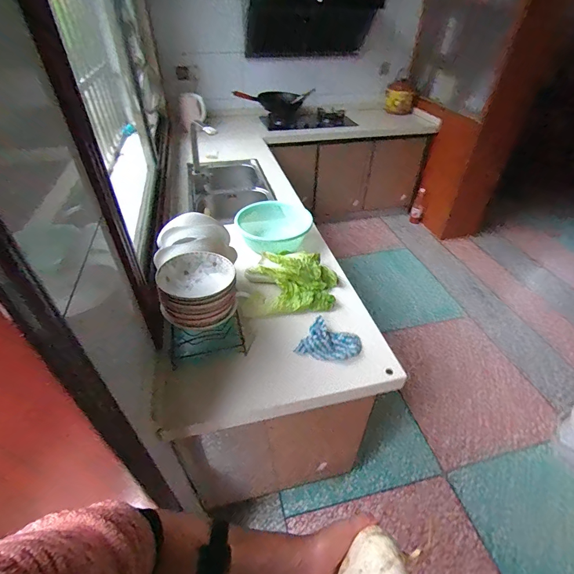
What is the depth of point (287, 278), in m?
1.007
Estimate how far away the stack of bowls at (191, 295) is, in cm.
82.2
